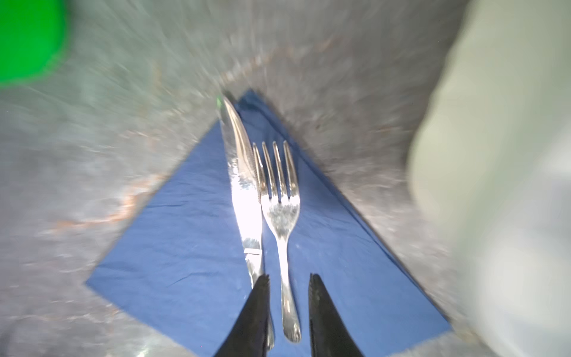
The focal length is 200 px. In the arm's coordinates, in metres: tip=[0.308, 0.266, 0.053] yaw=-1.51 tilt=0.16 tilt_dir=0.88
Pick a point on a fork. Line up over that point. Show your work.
Fork: at (281, 213)
Where the gripper would land: (292, 236)
Gap right in the picture ≈ -0.007 m
Gap up in the picture ≈ 0.016 m
Picture right, in the arm's axes = (cos(yaw), sin(yaw)) = (cos(-1.51), sin(-1.51)) = (0.061, -0.998)
Picture up, in the arm's axes = (-sin(yaw), cos(yaw)) = (0.998, 0.061)
Move = gap right × picture right + gap up × picture up = -0.007 × (0.061, -0.998) + 0.016 × (0.998, 0.061) = (0.016, 0.008) m
Target = tip + move = (0.308, 0.266) + (0.016, 0.008) = (0.324, 0.274) m
Distance to move = √(0.016² + 0.008²) = 0.018 m
Already lined up (within 0.02 m)? 0.018 < 0.02, so yes
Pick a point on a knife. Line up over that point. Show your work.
Knife: at (244, 185)
Where the gripper would land: (292, 236)
Gap right in the picture ≈ -0.028 m
Gap up in the picture ≈ 0.033 m
Picture right, in the arm's axes = (cos(yaw), sin(yaw)) = (cos(-1.51), sin(-1.51)) = (0.061, -0.998)
Picture up, in the arm's axes = (-sin(yaw), cos(yaw)) = (0.998, 0.061)
Move = gap right × picture right + gap up × picture up = -0.028 × (0.061, -0.998) + 0.033 × (0.998, 0.061) = (0.031, 0.030) m
Target = tip + move = (0.308, 0.266) + (0.031, 0.030) = (0.339, 0.296) m
Distance to move = √(0.031² + 0.030²) = 0.043 m
Already lined up (within 0.02 m)? 0.043 ≥ 0.02, so no
